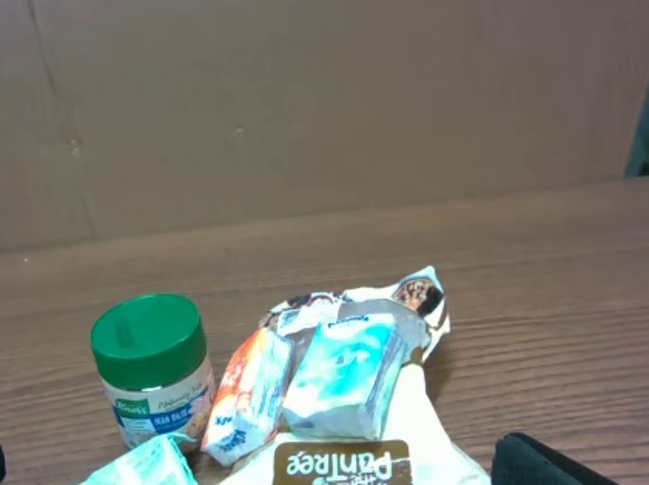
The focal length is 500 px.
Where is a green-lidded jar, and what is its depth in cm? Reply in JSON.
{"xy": [147, 333], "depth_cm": 28.6}
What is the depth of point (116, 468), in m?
0.28
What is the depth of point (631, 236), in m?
0.49
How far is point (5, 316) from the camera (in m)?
0.48
